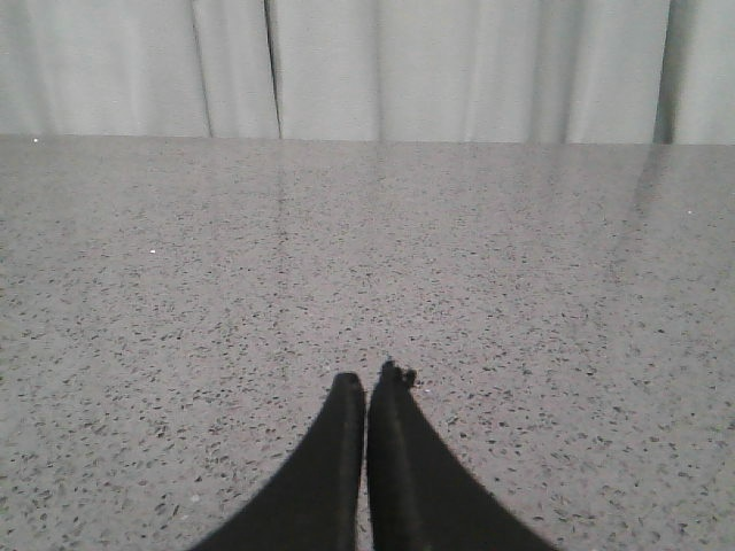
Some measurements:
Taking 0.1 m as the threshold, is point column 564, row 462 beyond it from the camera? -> yes
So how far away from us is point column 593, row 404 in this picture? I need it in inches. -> 9.2 in
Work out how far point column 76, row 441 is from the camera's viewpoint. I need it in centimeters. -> 21.2 cm
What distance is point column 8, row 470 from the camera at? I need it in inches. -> 7.8 in
